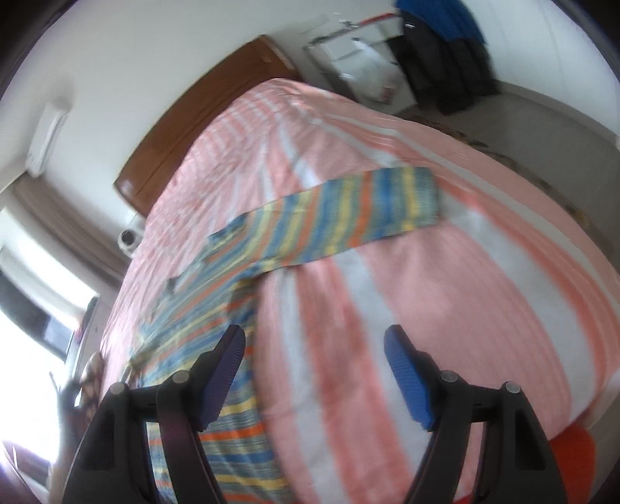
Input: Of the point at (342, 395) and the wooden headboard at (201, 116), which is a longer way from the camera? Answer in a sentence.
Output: The wooden headboard at (201, 116) is further.
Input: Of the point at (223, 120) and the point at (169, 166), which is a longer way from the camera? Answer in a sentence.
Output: The point at (169, 166) is further.
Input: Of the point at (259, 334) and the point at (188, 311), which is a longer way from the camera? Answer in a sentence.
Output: The point at (188, 311) is further.
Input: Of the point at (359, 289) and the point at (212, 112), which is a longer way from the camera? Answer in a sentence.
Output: The point at (212, 112) is further.
